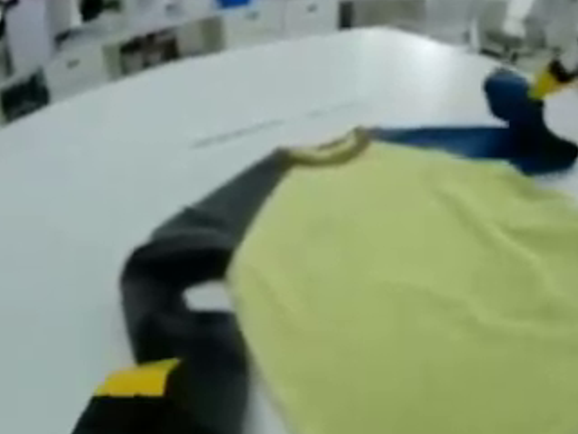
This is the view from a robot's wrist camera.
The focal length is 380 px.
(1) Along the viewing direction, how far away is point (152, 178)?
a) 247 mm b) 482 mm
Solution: b)
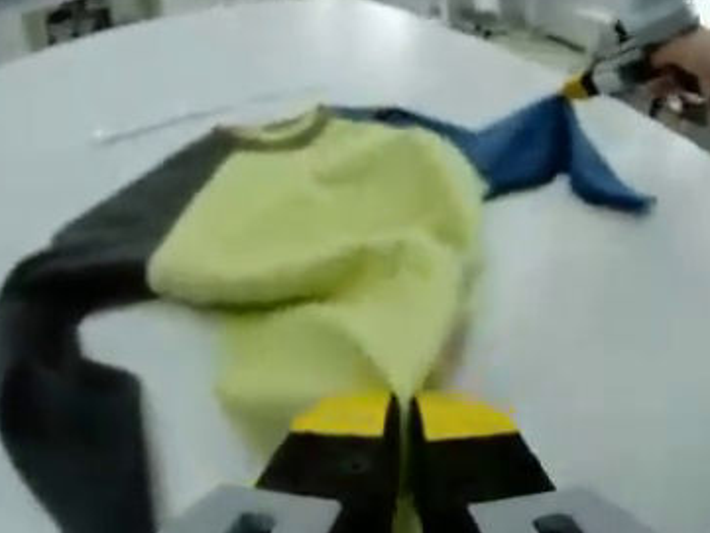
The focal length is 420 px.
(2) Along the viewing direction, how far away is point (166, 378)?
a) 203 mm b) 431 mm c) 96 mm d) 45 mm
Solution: a)
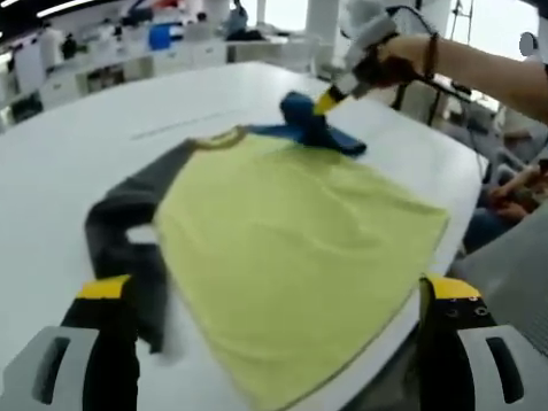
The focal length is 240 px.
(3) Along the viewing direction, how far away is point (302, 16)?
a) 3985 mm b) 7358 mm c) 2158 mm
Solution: a)
